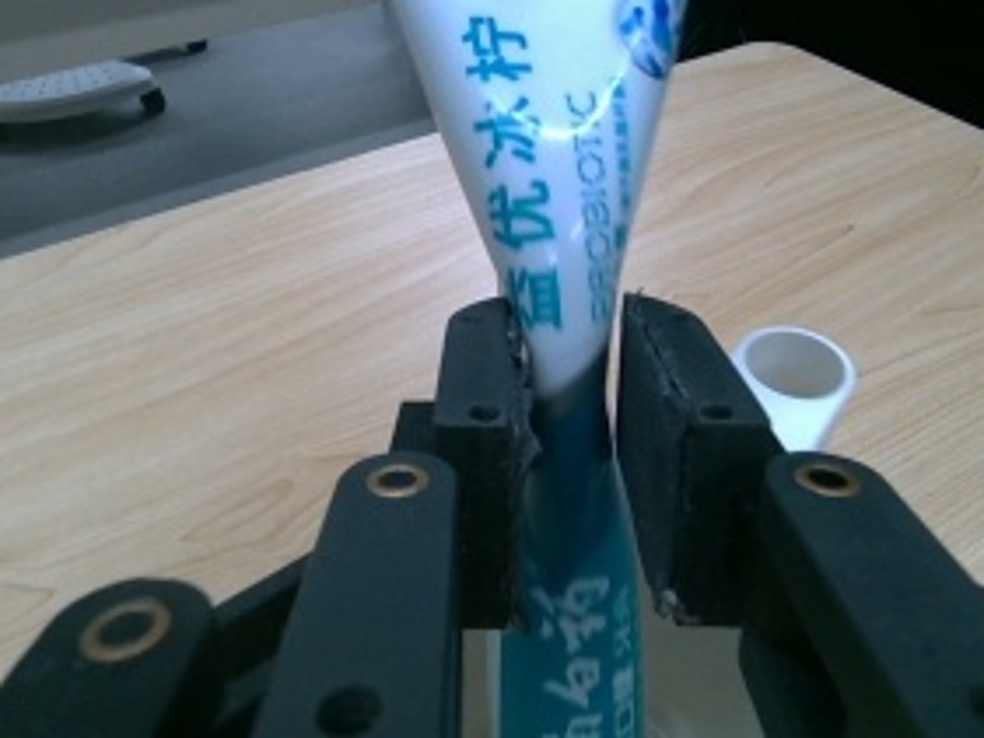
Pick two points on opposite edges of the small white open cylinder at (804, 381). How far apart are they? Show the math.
True span ~ 2.4 cm
Edge pixels: (772, 327), (831, 427)
Apparent span = sqrt((831 - 772)**2 + (427 - 327)**2) = 116 px
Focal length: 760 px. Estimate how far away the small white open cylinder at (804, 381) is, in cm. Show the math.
Distance from the camera = focal length * true span / apparent span = 760 * 2.4 / 116 = 15.7 cm
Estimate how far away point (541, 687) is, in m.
0.098
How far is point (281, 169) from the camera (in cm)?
158.5
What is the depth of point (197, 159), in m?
1.625
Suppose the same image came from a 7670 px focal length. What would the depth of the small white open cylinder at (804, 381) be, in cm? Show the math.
Distance from the camera = focal length * true span / apparent span = 7670 * 2.4 / 116 = 158.7 cm
